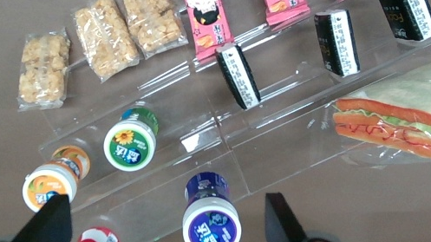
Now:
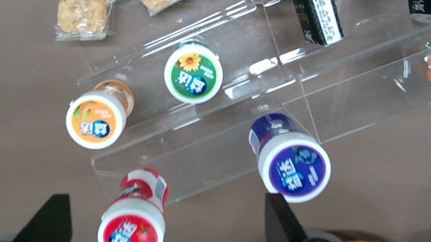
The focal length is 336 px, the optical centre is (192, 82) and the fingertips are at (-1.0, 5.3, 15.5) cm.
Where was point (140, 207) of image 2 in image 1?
out of view
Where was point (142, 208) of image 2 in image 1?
out of view
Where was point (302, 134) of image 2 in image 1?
[217, 198]
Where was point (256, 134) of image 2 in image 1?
[188, 193]
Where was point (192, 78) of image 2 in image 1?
[128, 150]
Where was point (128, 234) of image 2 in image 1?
out of view
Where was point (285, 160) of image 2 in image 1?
[201, 223]
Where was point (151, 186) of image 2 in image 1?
out of view
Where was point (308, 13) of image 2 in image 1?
[228, 83]
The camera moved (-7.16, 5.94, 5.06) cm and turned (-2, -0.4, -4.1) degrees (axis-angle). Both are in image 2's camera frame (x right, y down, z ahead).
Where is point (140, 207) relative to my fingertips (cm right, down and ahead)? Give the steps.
Same point in image 1: out of view, so can't triangulate
Estimated depth ~ 27.8 cm
Right of the camera ~ -4.3 cm
Down from the camera ~ 10.5 cm
From the fingertips = (right, down, depth) - fingertips = (-4.3, 10.5, 27.8) - (-1.0, 5.3, 15.5) = (-3.3, 5.2, 12.3) cm
Would the fingertips close on that exact spot? no
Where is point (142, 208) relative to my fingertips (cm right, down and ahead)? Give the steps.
Same point in image 1: out of view, so can't triangulate
Estimated depth ~ 27.8 cm
Right of the camera ~ -4.1 cm
Down from the camera ~ 10.6 cm
From the fingertips = (right, down, depth) - fingertips = (-4.1, 10.6, 27.8) - (-1.0, 5.3, 15.5) = (-3.1, 5.3, 12.3) cm
Would the fingertips close on that exact spot? no
